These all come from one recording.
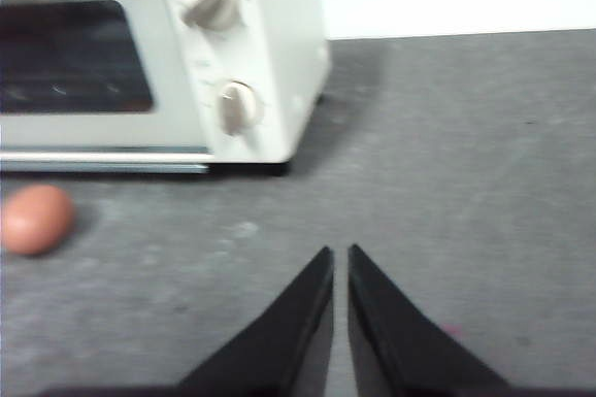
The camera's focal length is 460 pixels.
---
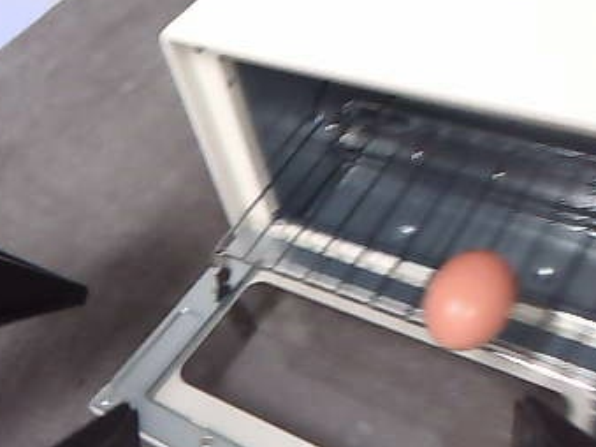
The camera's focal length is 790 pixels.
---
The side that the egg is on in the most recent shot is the right.
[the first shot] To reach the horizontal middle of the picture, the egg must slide right.
